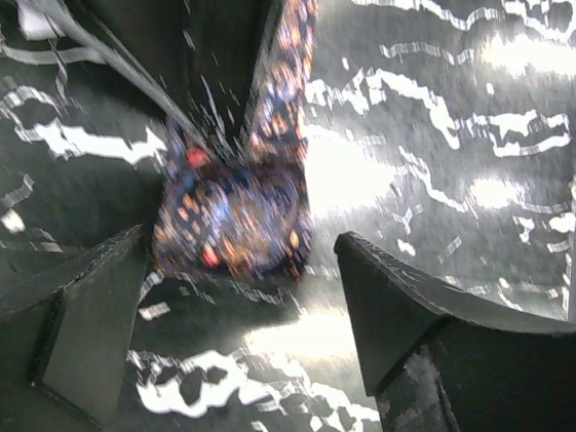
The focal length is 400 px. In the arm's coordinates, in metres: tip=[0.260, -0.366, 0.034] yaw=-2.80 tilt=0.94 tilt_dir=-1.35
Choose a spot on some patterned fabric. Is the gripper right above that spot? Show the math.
Patterned fabric: at (233, 219)
Spot straight below the gripper: (244, 241)
Error right in the image: about -0.006 m
Error up in the image: about 0.008 m
Image right, in the arm's axes = (cos(yaw), sin(yaw)) = (cos(-2.80), sin(-2.80)) = (-0.942, -0.335)
Image up, in the arm's axes = (-sin(yaw), cos(yaw)) = (0.335, -0.942)
Move = error right * image right + error up * image up = -0.006 * (-0.942, -0.335) + 0.008 * (0.335, -0.942) = (0.008, -0.006) m
Goal = tip + move = (0.260, -0.366) + (0.008, -0.006) = (0.268, -0.372) m
Distance to move = sqrt(0.008^2 + (-0.006)^2) = 0.010 m
Lined up (within 0.02 m)? 0.010 < 0.02, so yes
